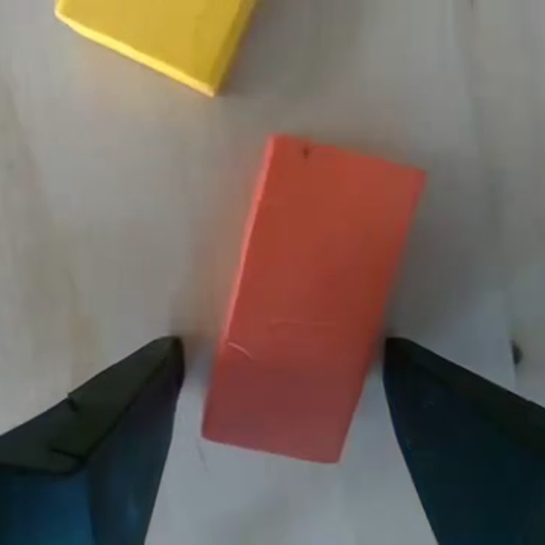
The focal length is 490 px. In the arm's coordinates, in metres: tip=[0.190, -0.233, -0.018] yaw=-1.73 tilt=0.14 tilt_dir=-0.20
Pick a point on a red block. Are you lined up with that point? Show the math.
Red block: pixel (309, 295)
Where the gripper would land: (289, 362)
Offset right in the image ≈ 0.002 m
Offset up in the image ≈ 0.020 m
Image right, in the arm's axes = (cos(yaw), sin(yaw)) = (cos(-1.73), sin(-1.73)) = (-0.159, -0.987)
Image up, in the arm's axes = (-sin(yaw), cos(yaw)) = (0.987, -0.159)
Move = offset right × image right + offset up × image up = 0.002 × (-0.159, -0.987) + 0.020 × (0.987, -0.159) = (0.019, -0.005) m
Goal = tip + move = (0.190, -0.233) + (0.019, -0.005) = (0.209, -0.238) m
Length of the move = √(0.019² + (-0.005)²) = 0.01965 m
Lined up (within 0.02 m)? 0.01965 < 0.02, so yes
